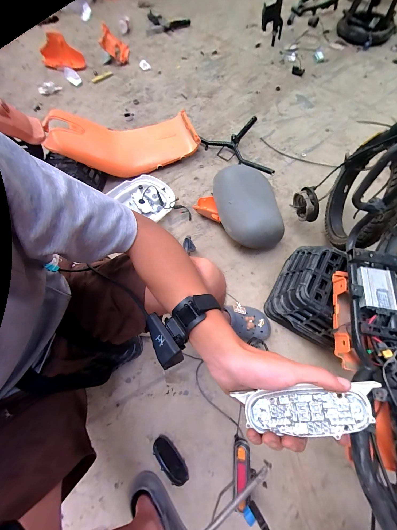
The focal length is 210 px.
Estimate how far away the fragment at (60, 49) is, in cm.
123.0
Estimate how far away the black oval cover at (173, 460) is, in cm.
62.1
